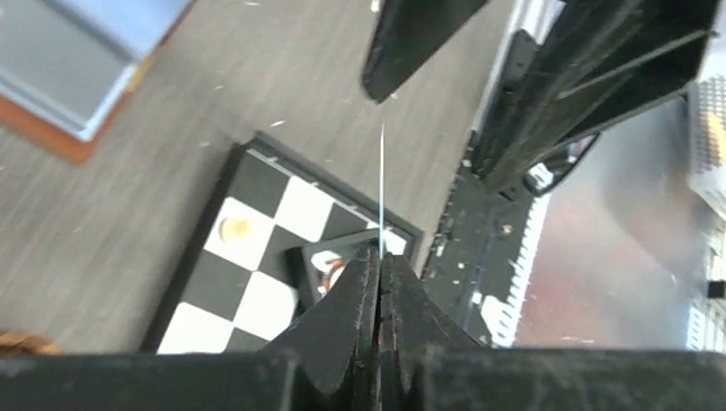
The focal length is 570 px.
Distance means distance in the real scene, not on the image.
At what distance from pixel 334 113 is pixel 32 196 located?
0.228 m

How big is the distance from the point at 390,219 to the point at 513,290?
0.195 metres

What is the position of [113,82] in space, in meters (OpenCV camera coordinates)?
(-0.158, -0.079, 0.364)

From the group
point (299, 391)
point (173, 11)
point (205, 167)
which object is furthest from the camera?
point (205, 167)

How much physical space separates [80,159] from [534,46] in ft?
1.630

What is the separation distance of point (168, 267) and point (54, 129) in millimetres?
108

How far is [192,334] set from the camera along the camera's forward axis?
1.112 feet

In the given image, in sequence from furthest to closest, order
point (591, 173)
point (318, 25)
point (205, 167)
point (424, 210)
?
point (591, 173)
point (424, 210)
point (318, 25)
point (205, 167)

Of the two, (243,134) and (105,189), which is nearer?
(105,189)

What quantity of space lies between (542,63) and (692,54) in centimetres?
5.6

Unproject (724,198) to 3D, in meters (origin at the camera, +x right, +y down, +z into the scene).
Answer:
(0.544, -0.010, 0.826)

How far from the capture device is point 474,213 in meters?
0.551

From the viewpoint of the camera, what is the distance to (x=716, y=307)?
819 millimetres

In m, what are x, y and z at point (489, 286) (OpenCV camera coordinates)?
(0.122, 0.079, 0.547)

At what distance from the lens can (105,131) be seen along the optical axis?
0.362 metres

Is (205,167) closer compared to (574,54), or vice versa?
(574,54)

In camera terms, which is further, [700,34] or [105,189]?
[105,189]

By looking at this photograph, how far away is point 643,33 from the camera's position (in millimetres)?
166

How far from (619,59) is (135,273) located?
1.003ft

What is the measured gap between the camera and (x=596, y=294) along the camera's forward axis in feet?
2.144

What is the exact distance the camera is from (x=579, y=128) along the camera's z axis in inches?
7.20

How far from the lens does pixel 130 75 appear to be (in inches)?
14.73

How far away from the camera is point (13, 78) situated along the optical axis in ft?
1.089
